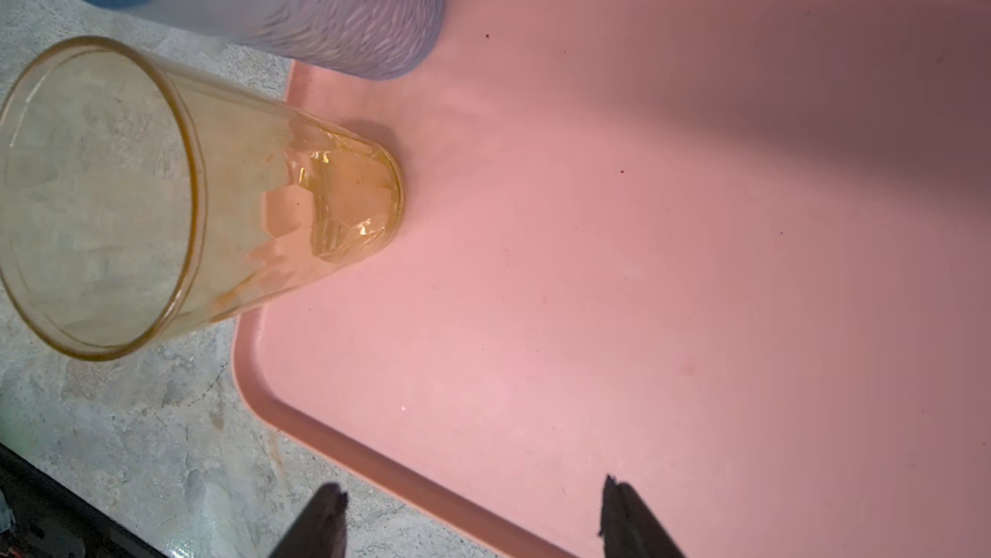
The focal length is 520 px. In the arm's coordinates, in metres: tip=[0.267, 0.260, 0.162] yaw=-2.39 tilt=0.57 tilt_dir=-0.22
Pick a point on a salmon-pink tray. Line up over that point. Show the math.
Salmon-pink tray: pixel (752, 239)
Spot straight below the gripper: (576, 329)
Offset right in the picture ≈ 0.072 m
Offset up in the picture ≈ 0.040 m
Picture right, in the arm's axes = (cos(yaw), sin(yaw)) = (cos(-2.39), sin(-2.39)) = (-0.731, -0.683)
Picture up, in the arm's axes = (-sin(yaw), cos(yaw)) = (0.683, -0.731)
Move = offset right · picture right + offset up · picture up = 0.072 · (-0.731, -0.683) + 0.040 · (0.683, -0.731) = (-0.025, -0.078) m
Goal = tip + move = (0.267, 0.260) + (-0.025, -0.078) = (0.242, 0.182) m
Length of the move = √((-0.025)² + (-0.078)²) = 0.082 m
Lined up to begin with (within 0.02 m)? 0.082 ≥ 0.02, so no
